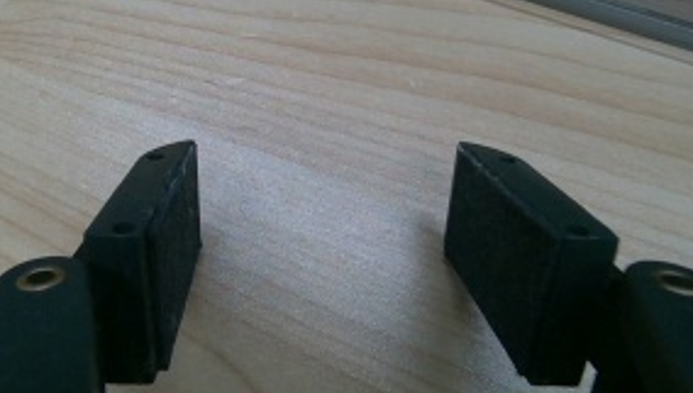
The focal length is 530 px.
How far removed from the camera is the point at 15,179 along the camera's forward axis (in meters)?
0.11

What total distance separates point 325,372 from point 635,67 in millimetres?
107

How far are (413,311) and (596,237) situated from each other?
0.04m

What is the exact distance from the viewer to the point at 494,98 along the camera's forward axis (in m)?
0.13

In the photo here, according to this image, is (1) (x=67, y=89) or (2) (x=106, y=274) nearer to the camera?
(2) (x=106, y=274)

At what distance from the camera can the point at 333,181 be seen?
115 mm

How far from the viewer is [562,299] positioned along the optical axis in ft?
0.24

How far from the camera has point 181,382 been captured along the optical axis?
9.4cm

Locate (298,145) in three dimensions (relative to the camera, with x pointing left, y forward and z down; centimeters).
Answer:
(1.1, 11.8, -1.2)

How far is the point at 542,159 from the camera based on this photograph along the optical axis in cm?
12.3

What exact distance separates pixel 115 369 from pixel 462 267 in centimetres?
6.3

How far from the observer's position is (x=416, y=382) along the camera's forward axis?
99 millimetres

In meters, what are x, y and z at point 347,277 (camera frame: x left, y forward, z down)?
(0.000, 0.106, 0.016)

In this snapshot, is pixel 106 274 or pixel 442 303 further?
pixel 442 303

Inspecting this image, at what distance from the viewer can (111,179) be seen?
109mm

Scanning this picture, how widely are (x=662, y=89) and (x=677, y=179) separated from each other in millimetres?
25

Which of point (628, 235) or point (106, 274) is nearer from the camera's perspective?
point (106, 274)

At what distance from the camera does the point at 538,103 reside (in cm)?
13.0

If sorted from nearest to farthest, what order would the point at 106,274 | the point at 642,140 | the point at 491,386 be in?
the point at 106,274 < the point at 491,386 < the point at 642,140

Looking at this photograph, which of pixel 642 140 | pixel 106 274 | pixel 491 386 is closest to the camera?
pixel 106 274

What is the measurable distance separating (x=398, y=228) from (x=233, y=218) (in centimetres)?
3.4

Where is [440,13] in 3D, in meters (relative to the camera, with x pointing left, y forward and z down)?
(-0.024, 0.141, -0.048)

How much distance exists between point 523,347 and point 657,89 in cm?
9.1
